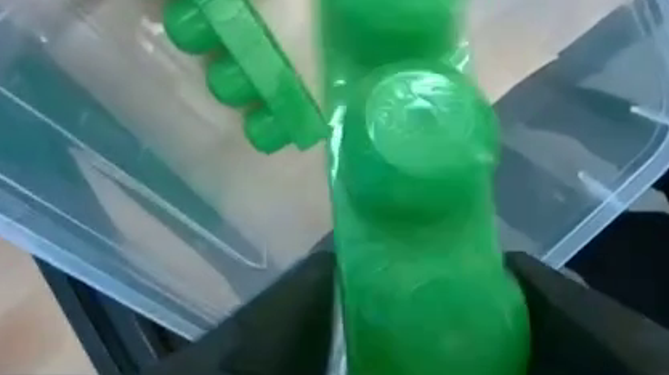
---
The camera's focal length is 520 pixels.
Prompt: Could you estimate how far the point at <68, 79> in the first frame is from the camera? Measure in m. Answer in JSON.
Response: {"answer_m": 0.269}

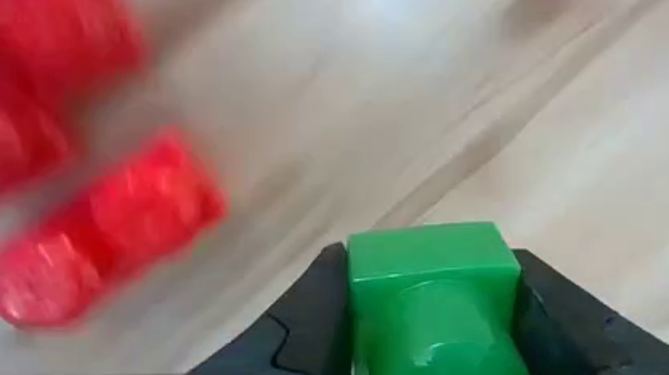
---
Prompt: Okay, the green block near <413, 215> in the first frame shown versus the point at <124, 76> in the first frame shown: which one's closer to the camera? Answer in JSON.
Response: {"answer": "green block near <413, 215> in the first frame shown"}

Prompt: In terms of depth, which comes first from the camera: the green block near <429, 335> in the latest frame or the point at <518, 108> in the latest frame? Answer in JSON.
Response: {"answer": "green block near <429, 335> in the latest frame"}

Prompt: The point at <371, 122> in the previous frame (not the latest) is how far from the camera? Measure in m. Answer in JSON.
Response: {"answer_m": 0.081}

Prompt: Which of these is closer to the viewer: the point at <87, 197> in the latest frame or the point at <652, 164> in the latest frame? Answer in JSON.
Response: {"answer": "point at <87, 197> in the latest frame"}

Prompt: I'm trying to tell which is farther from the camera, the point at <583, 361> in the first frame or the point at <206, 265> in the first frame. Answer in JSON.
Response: {"answer": "point at <206, 265> in the first frame"}

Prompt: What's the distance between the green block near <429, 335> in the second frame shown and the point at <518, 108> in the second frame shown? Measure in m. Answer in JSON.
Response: {"answer_m": 0.145}

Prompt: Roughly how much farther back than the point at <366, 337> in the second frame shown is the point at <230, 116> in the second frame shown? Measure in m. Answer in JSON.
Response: {"answer_m": 0.092}

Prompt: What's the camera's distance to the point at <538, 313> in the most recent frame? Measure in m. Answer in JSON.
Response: {"answer_m": 0.076}

